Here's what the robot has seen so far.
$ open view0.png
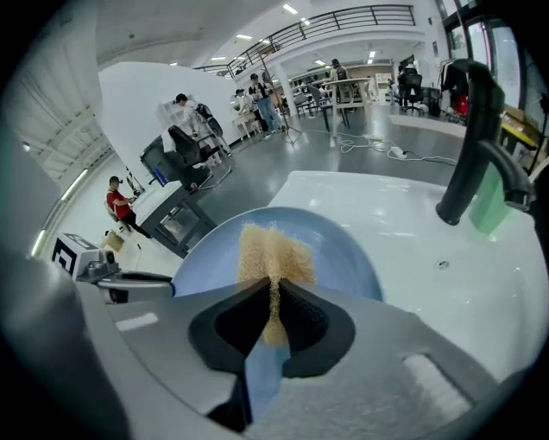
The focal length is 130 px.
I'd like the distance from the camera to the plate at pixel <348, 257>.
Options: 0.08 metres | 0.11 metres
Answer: 0.11 metres
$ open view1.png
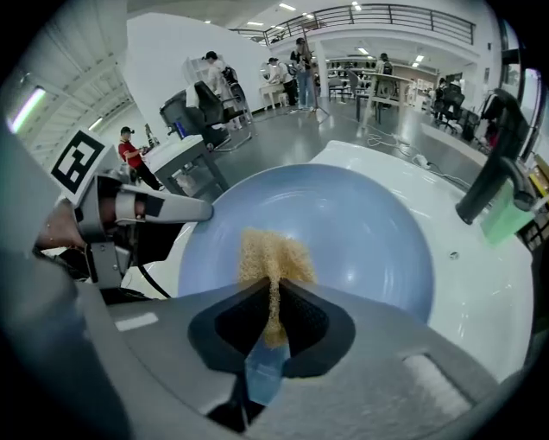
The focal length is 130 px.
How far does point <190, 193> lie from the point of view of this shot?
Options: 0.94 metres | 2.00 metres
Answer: 0.94 metres
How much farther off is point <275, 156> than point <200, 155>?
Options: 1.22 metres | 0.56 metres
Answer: 0.56 metres
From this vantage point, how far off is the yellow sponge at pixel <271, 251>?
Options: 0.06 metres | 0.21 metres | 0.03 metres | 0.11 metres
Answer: 0.11 metres
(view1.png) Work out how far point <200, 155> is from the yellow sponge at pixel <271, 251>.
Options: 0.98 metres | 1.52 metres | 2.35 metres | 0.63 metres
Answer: 0.98 metres
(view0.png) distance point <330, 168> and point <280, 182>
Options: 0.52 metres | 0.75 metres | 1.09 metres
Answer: 0.52 metres
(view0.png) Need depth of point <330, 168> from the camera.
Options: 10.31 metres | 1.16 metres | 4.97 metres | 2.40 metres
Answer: 1.16 metres
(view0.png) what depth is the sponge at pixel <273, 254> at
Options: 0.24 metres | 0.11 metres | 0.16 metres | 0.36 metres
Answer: 0.11 metres
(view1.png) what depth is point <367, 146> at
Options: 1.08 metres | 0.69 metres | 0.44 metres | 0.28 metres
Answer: 1.08 metres
